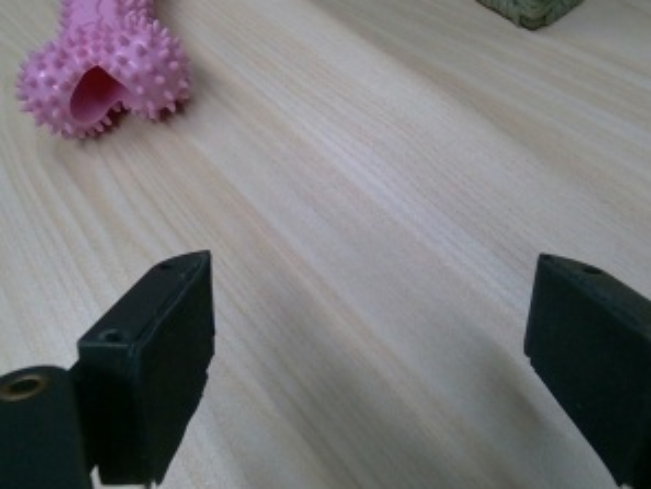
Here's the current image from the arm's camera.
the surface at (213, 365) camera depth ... 13.0 centimeters
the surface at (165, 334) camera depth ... 7.3 centimeters
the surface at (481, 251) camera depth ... 13.2 centimeters
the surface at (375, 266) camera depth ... 13.6 centimeters
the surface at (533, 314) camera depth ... 9.3 centimeters
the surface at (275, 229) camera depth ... 14.7 centimeters
